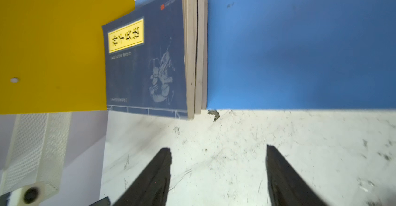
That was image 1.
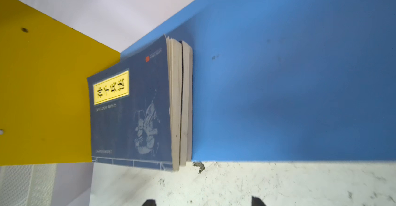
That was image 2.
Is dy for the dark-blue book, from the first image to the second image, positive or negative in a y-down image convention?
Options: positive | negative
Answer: positive
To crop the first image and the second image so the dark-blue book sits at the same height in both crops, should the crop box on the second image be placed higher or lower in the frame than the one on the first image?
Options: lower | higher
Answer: lower
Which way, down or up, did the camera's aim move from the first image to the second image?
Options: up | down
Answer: up
